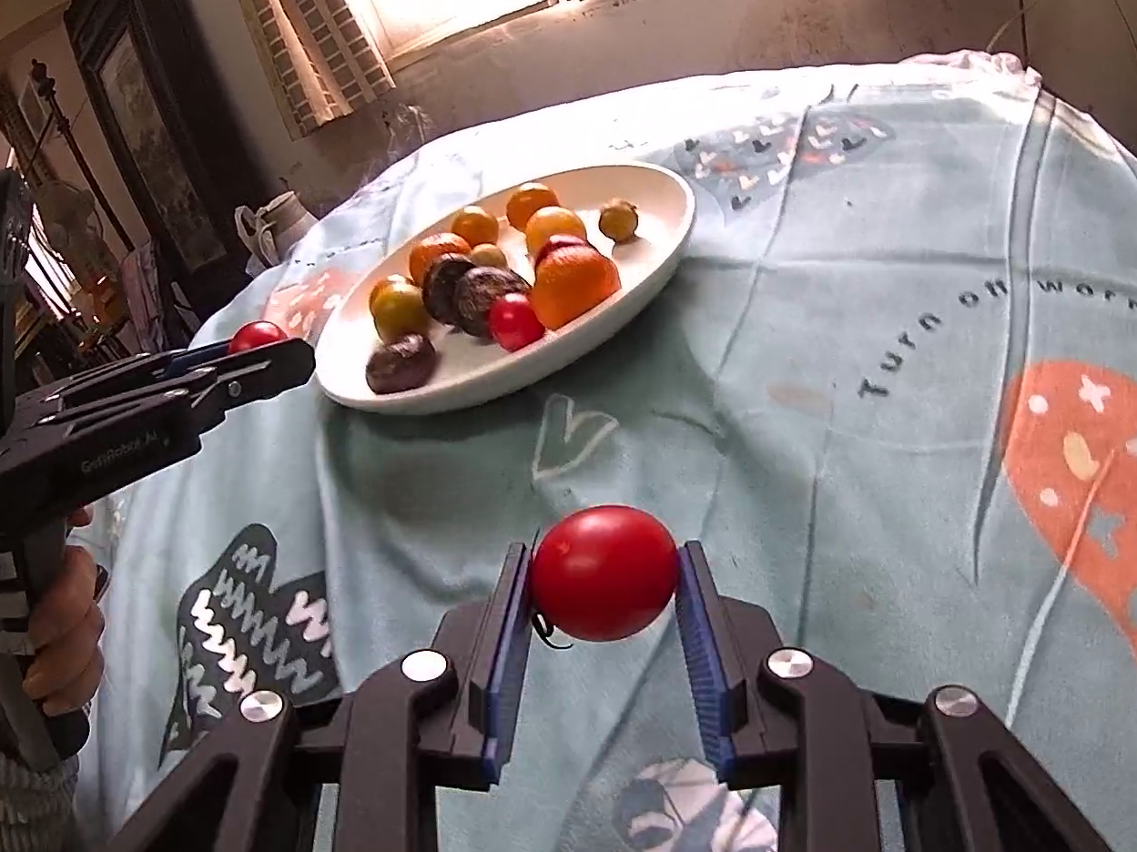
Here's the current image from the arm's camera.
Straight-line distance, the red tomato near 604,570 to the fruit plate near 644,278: 17.4 cm.
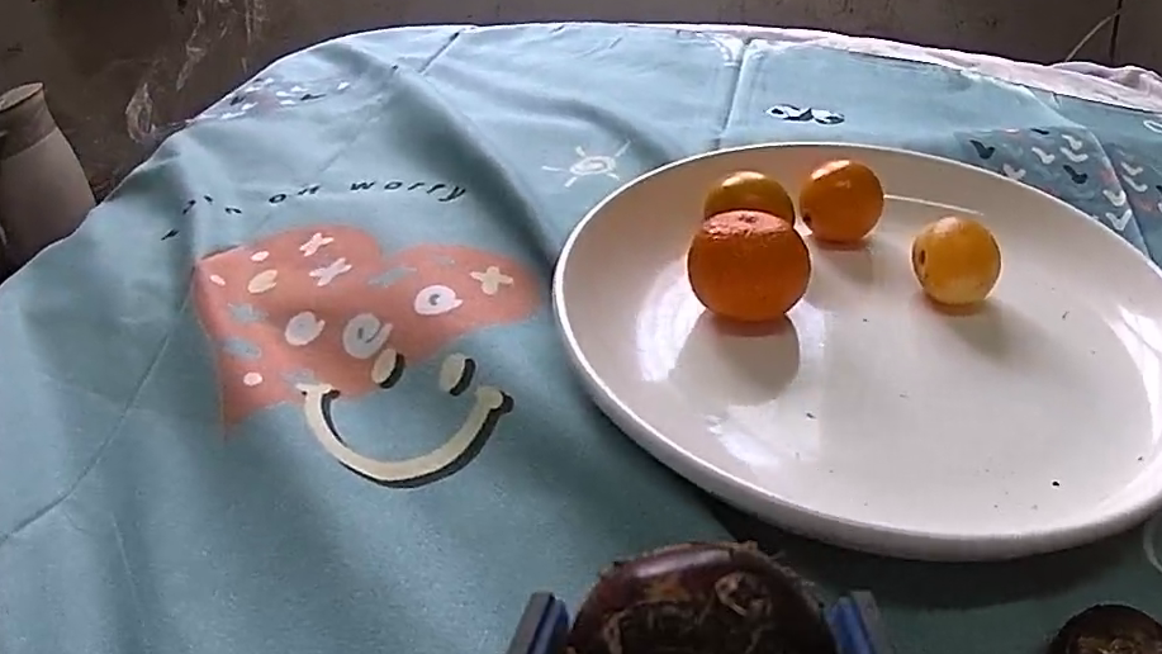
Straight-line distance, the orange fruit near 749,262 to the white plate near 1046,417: 12.3 cm.
